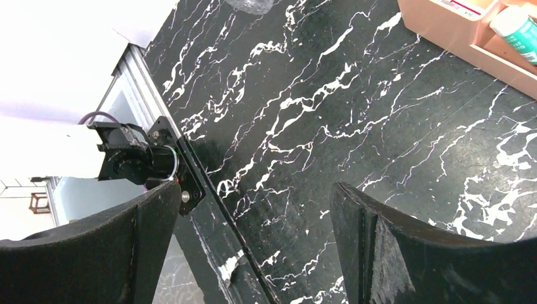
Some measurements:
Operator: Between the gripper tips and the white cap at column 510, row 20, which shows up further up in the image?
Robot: the white cap at column 510, row 20
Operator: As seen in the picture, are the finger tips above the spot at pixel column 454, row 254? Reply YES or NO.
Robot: YES
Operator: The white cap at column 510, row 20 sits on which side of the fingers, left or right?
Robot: right
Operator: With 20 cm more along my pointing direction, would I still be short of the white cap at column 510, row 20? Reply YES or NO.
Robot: NO
